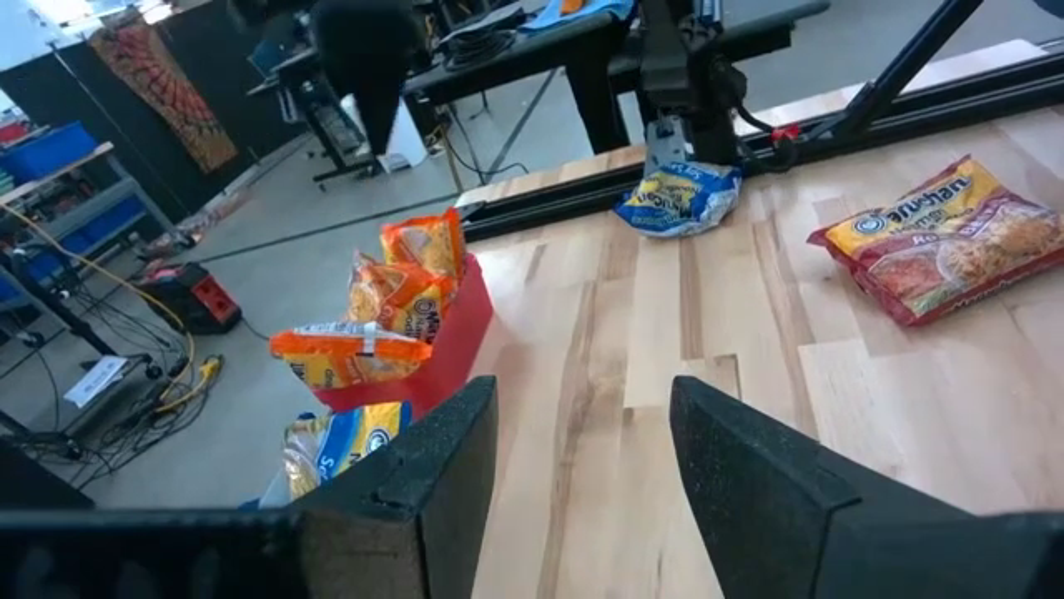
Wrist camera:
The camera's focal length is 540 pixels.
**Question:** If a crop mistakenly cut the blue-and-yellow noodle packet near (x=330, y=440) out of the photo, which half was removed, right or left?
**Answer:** left

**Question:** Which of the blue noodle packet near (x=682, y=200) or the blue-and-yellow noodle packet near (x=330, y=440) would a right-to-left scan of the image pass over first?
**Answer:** the blue noodle packet

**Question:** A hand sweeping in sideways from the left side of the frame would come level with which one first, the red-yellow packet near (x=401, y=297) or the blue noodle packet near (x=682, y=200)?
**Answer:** the red-yellow packet

